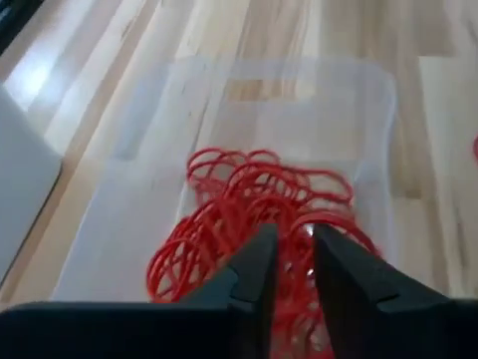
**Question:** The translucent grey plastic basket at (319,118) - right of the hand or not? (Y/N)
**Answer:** Y

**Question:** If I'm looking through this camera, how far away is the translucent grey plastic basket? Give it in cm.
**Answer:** I'd say 25.7 cm.

